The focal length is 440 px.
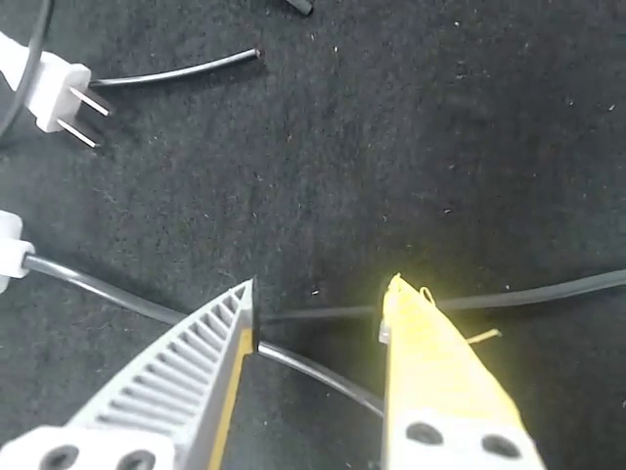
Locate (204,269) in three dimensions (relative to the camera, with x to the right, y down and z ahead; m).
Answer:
(-0.033, 0.014, 0.152)

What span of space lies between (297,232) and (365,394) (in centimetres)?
5.6

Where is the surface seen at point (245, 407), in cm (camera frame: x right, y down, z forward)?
(-1.9, 5.9, 14.6)

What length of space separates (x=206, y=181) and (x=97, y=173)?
3.9 cm

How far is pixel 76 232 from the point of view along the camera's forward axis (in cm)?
15.4

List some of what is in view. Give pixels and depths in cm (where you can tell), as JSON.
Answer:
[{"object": "loose two-prong plug", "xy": [58, 93], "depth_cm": 14.2}, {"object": "black cable", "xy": [321, 373]}]

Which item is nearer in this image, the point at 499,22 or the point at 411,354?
the point at 411,354

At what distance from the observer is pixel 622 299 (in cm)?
14.8

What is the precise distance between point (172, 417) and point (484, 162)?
0.420 feet

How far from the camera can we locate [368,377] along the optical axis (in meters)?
0.146

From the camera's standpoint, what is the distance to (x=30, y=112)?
0.517 feet

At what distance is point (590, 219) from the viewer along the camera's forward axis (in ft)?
0.499

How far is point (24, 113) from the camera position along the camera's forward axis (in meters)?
0.158

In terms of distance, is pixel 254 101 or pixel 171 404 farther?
pixel 254 101

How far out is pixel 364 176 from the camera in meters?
0.155

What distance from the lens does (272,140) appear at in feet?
0.514

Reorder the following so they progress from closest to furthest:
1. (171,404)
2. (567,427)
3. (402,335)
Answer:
(171,404) → (402,335) → (567,427)

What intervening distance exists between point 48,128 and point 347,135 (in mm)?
101
